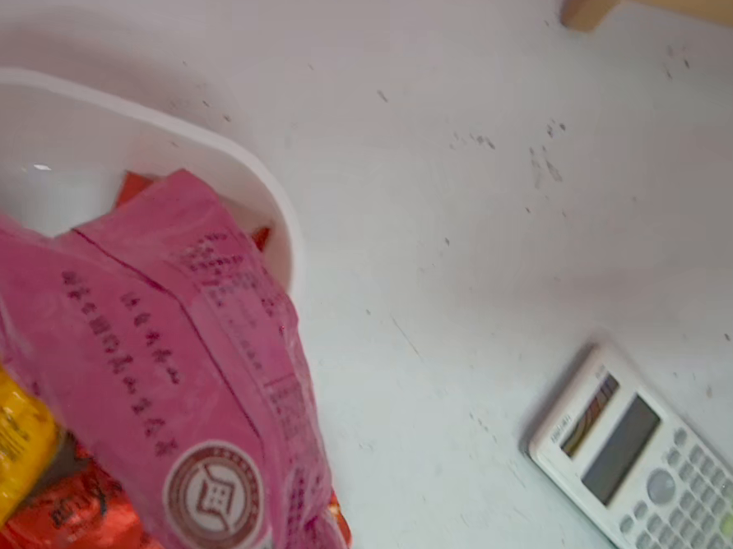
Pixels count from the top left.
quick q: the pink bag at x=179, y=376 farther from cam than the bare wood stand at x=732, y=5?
no
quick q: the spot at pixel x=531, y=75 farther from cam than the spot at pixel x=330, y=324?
yes
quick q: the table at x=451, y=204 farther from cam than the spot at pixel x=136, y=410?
yes
